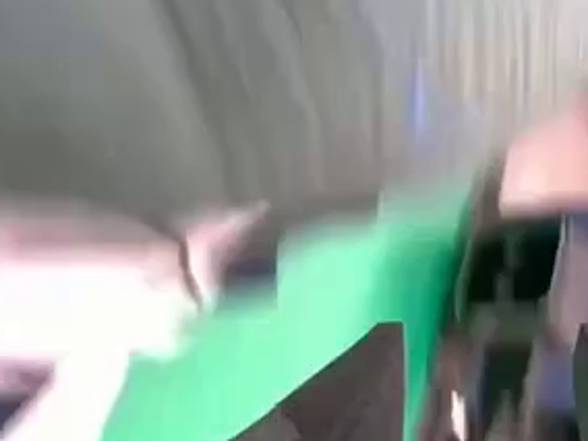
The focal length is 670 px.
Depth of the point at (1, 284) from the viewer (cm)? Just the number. 18.2
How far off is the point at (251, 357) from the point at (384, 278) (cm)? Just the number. 6.6
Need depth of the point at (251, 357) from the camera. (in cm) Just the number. 22.2
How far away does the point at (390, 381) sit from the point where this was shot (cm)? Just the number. 8.3
